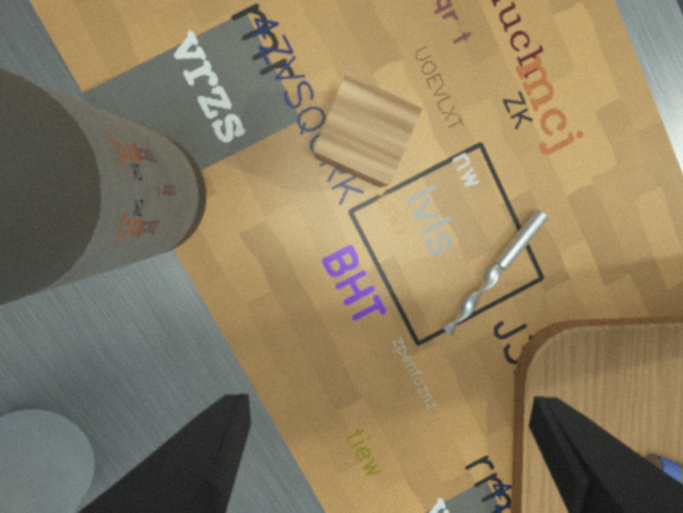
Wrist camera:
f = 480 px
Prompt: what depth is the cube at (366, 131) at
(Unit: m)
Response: 0.188 m

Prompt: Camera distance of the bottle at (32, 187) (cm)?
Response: 9.6 cm

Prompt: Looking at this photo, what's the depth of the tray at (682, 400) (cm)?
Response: 23.8 cm

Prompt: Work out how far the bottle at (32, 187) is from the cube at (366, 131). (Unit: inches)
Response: 4.8 in

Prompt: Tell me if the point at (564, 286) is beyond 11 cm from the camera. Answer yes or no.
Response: Yes

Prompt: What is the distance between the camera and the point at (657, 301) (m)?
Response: 0.235 m

